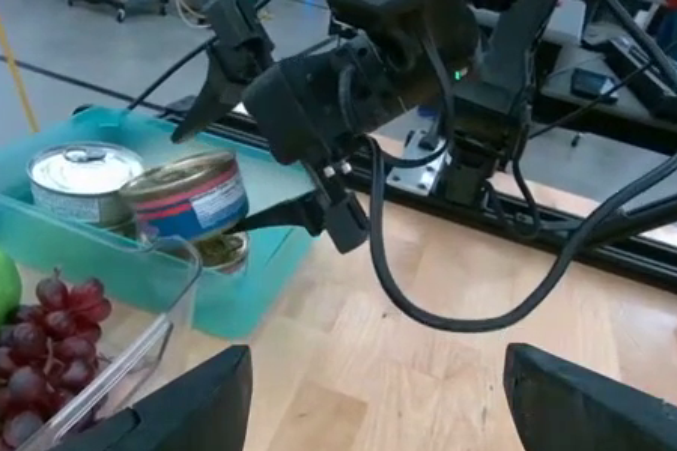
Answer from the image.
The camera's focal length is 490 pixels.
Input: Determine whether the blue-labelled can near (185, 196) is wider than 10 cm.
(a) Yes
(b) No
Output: (b) No
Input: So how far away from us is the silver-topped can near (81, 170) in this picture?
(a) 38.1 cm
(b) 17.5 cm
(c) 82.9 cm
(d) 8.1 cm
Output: (a) 38.1 cm
